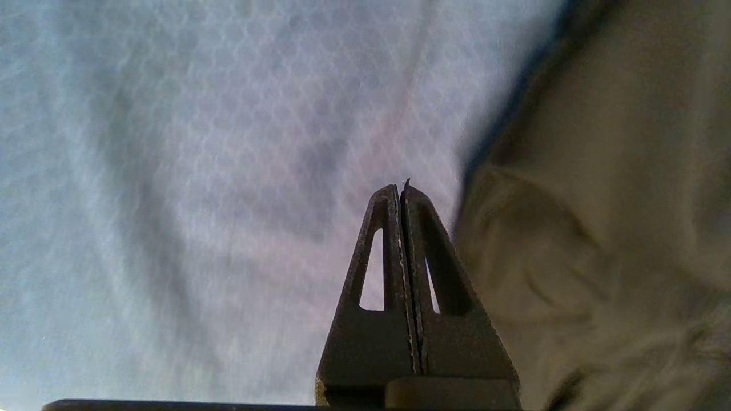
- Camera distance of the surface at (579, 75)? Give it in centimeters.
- I'd estimate 15.1 cm.
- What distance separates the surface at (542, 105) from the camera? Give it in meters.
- The surface at (542, 105) sits about 0.158 m away.
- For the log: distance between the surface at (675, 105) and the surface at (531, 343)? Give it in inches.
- Straight line: 6.1 in.
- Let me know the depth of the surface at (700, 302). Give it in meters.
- About 0.276 m.
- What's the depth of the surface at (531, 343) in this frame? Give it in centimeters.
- I'd say 23.6 cm.
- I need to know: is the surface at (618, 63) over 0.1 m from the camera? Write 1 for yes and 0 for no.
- 1
